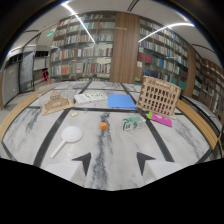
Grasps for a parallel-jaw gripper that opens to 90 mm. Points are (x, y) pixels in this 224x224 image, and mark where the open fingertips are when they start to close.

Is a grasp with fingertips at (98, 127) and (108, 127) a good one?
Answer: Yes

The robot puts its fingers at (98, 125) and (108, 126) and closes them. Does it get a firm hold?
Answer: Yes

